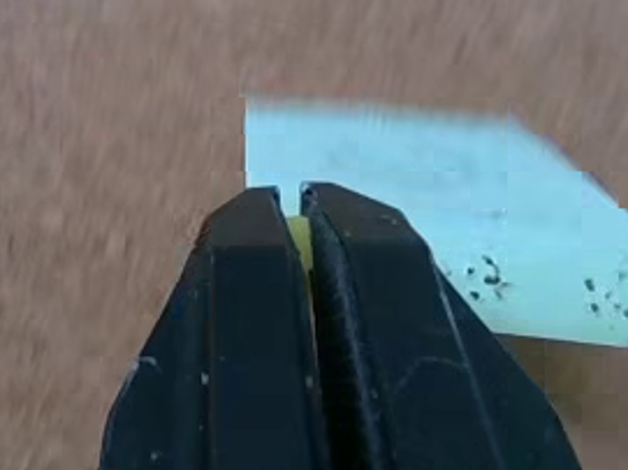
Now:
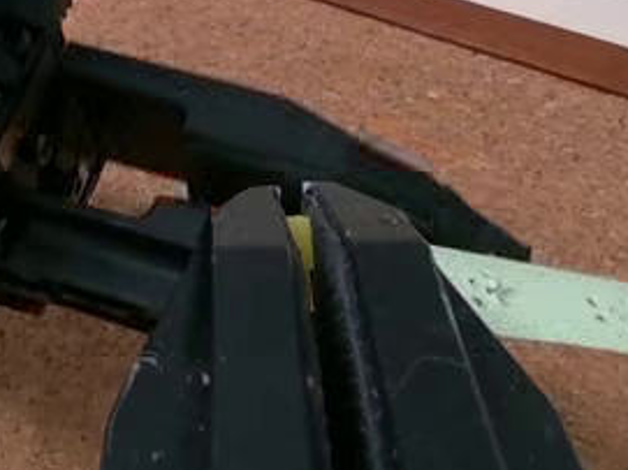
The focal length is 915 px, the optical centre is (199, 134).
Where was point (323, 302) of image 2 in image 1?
on the gripper
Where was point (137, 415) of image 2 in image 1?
on the gripper
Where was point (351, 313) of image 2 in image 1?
on the gripper
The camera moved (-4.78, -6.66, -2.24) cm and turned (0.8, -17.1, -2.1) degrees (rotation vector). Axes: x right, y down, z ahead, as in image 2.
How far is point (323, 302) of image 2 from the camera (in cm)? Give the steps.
In image 1: it moves with the camera, so can't triangulate
Depth by eye ≈ 8.0 cm
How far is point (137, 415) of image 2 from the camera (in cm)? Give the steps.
In image 1: it moves with the camera, so can't triangulate
Depth by eye ≈ 6.5 cm
